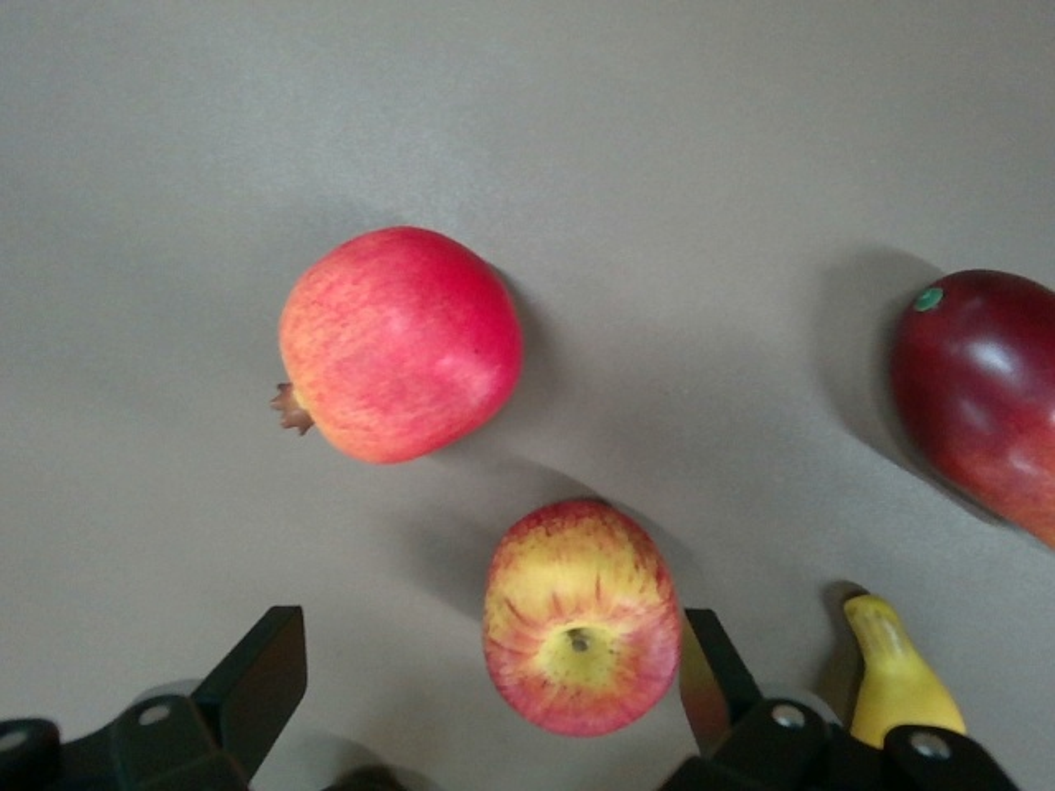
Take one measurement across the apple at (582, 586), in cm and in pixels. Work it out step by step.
True size ≈ 7.8 cm
Edge pixels: (582, 500), (582, 735)
Size in the image = 735 - 500 = 235 px
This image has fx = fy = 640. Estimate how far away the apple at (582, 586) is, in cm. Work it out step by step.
Distance = focal length * true size / size in the image = 640 * 7.8 / 235 = 21.2 cm
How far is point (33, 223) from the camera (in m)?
0.25
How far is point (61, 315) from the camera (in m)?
0.26
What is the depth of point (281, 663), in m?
0.14
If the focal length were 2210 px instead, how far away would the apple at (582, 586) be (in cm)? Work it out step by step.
Distance = focal length * true size / size in the image = 2210 * 7.8 / 235 = 73.4 cm
